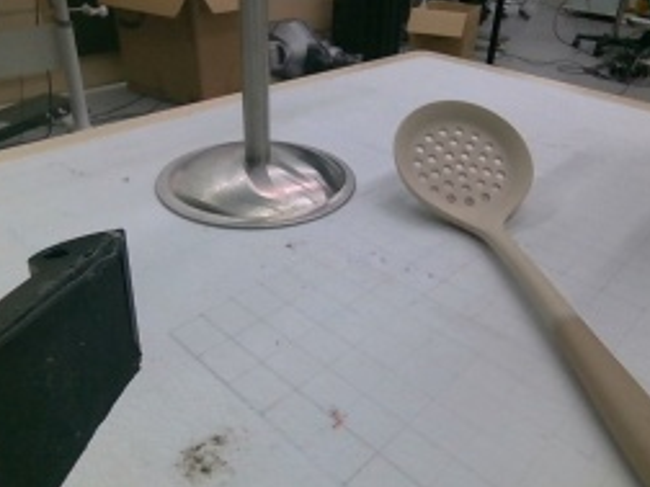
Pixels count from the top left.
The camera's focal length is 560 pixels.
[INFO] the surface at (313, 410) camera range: 24.5 centimeters
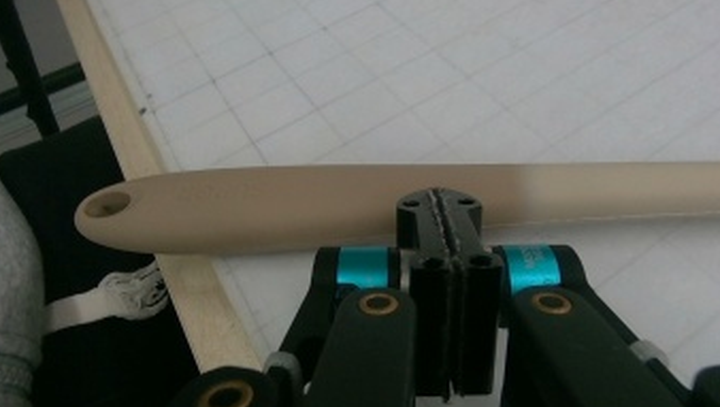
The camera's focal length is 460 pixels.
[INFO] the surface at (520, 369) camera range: 6.5 centimeters
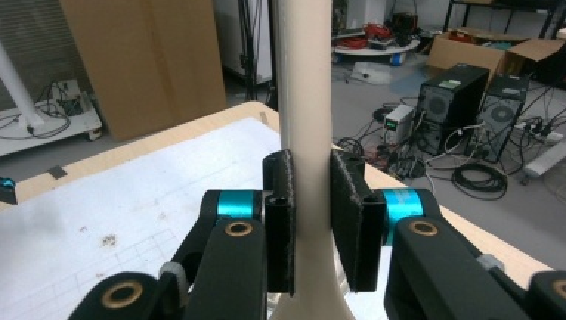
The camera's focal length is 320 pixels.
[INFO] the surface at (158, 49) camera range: 176.1 centimeters
